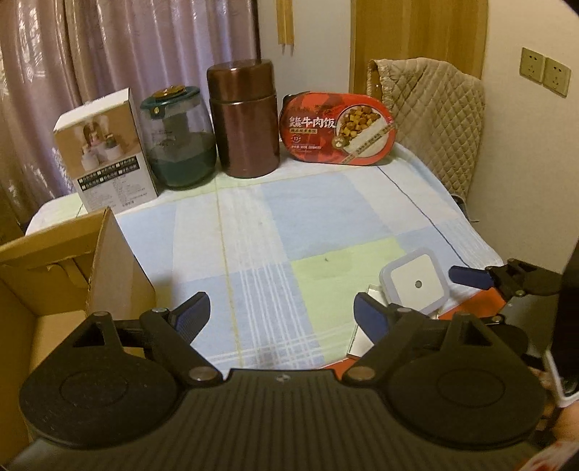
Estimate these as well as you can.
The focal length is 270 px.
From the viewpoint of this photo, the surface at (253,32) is 38.7in away.
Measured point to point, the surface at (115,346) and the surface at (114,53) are 52.0in apart.
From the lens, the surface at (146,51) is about 35.8in away.
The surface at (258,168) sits 17.8in from the camera.
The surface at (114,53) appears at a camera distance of 32.8in.
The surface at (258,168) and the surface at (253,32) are 37.7in apart.
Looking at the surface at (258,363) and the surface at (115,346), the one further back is the surface at (258,363).
